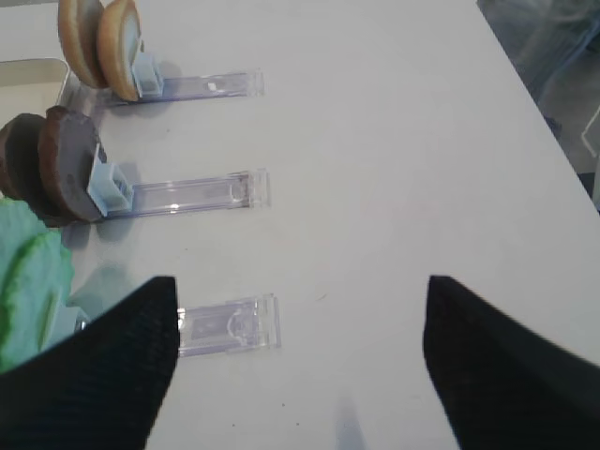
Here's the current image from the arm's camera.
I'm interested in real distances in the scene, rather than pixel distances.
The vector from pixel 303,200 to pixel 332,114 has a length of 4 inches.
Seen from the camera, pixel 303,200 lies at a depth of 16 inches.
The actual distance between pixel 89,413 and pixel 460,174 is close to 15 inches.
The real-world distance between pixel 530,351 and pixel 128,252 is approximately 14 inches.
Pixel 530,351 is at a depth of 3 inches.
Comparing pixel 507,300 and pixel 460,174, the smaller distance from the camera belongs to pixel 507,300.
In camera coordinates, pixel 89,413 has a depth of 3 inches.
Seen from the camera, pixel 128,252 lies at a depth of 15 inches.
